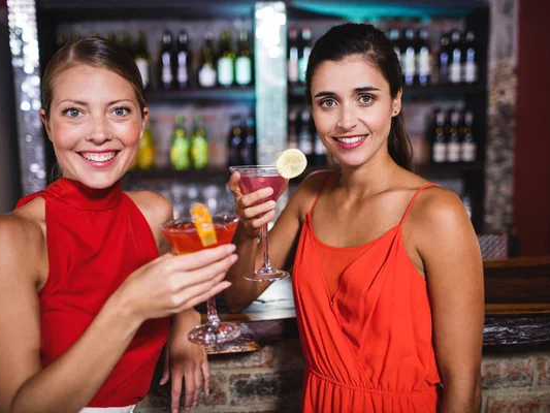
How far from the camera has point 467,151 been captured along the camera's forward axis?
345 cm

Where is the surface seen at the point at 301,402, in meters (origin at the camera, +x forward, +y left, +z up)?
(1.40, -0.08, -0.56)

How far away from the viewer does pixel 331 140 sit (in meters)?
1.36

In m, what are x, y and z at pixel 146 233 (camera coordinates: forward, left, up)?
(1.27, 0.34, -0.07)

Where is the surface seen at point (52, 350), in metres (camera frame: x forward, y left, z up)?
(1.05, 0.48, -0.31)

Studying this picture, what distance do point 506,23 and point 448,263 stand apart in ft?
9.37

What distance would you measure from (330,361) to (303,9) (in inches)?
102

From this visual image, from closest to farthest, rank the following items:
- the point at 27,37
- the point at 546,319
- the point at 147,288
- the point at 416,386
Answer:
1. the point at 147,288
2. the point at 416,386
3. the point at 546,319
4. the point at 27,37

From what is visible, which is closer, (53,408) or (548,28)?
(53,408)

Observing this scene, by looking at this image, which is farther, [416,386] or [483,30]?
[483,30]

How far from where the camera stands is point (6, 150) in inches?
131

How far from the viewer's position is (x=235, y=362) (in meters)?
1.56

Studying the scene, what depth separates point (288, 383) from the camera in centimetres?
160

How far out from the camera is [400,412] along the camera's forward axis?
4.08 feet

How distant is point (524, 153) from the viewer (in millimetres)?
3531

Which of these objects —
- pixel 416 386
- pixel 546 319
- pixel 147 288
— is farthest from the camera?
pixel 546 319

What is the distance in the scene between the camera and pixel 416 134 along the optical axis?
12.3 feet

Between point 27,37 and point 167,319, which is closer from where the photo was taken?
point 167,319

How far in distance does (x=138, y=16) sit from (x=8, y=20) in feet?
2.57

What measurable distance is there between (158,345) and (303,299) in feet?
1.33

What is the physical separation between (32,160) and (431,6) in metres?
2.82

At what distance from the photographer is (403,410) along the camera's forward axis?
4.07ft

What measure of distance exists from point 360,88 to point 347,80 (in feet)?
0.14
